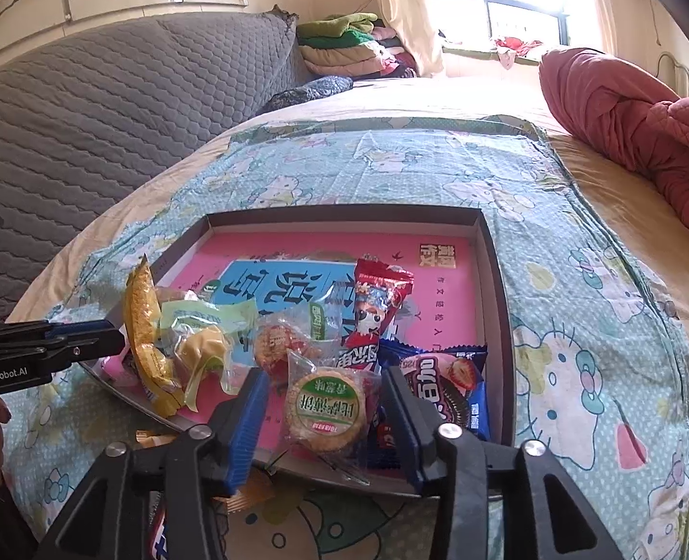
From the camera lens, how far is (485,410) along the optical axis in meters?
0.11

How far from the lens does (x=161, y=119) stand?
65.0 centimetres

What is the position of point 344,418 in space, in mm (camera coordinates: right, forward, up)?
(0, 111, -55)

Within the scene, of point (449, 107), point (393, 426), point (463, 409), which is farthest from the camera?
point (449, 107)

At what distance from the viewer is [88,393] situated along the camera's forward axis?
171 millimetres

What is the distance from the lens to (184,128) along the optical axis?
735mm

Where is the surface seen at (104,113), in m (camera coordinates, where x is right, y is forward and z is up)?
(-0.596, 0.474, 0.442)

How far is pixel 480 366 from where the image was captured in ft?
0.43

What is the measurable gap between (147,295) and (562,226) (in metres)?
0.40

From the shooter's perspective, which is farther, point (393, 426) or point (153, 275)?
point (153, 275)

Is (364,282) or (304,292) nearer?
(364,282)

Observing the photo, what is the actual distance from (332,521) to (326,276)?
0.588ft

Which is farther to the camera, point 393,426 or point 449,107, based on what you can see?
point 449,107

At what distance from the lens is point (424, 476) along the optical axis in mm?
62

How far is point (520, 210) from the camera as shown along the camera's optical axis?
0.29m

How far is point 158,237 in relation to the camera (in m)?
0.36

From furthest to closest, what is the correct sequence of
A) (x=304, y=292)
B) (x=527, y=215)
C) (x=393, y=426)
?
(x=527, y=215) → (x=304, y=292) → (x=393, y=426)

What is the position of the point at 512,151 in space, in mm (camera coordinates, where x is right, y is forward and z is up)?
(291, 418, 224)

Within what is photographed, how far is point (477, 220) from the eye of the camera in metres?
0.24

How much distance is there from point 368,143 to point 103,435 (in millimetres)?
547

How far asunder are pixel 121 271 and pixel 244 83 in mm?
1037

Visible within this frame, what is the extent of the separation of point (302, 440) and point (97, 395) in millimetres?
204

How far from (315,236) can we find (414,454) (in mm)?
243
